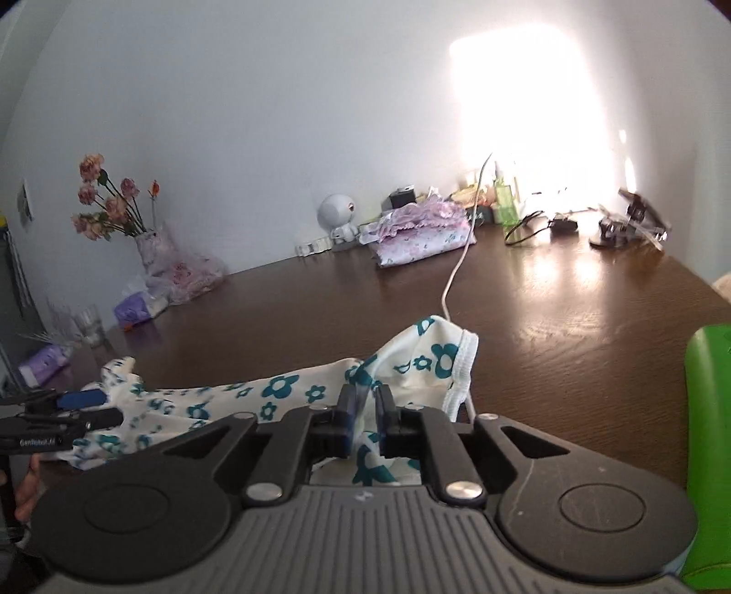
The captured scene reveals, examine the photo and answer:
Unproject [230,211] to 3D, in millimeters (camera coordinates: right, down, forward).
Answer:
(-392, -289, 900)

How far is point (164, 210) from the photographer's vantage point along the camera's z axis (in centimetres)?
95.5

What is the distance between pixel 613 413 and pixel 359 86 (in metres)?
0.781

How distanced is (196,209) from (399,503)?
107.7cm

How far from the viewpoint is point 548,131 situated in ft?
1.904

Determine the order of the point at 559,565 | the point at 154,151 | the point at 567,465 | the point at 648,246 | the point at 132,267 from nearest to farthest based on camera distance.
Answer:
the point at 559,565, the point at 567,465, the point at 648,246, the point at 154,151, the point at 132,267

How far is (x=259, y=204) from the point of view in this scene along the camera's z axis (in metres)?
0.868

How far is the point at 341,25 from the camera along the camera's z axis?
23.15 inches

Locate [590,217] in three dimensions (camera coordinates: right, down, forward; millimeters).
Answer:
(391, -166, 493)

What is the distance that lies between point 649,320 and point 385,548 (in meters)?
0.282

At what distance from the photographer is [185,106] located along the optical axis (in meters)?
0.774

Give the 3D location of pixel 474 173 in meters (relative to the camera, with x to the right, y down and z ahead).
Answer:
(0.235, -0.303, 0.683)

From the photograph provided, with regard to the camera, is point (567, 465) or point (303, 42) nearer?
point (567, 465)

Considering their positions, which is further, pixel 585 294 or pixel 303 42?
pixel 303 42

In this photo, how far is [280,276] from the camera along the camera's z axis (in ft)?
2.372

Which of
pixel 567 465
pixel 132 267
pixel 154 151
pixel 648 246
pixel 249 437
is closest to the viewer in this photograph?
pixel 567 465

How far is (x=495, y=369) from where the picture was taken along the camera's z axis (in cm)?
23.1

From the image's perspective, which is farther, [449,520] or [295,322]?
[295,322]

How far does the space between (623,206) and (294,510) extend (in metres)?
0.809

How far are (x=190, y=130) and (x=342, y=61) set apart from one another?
0.498 metres

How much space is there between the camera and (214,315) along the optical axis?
1.978 feet

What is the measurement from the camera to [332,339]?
35.8cm

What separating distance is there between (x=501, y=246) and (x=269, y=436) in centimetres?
47.4
